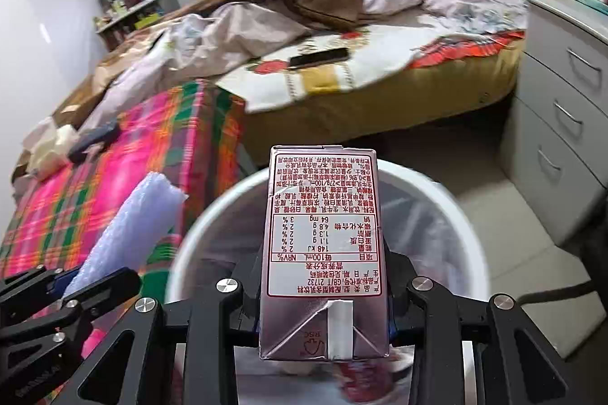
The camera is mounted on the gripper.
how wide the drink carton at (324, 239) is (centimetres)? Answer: 3.5 centimetres
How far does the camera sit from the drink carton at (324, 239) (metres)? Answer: 0.077 metres
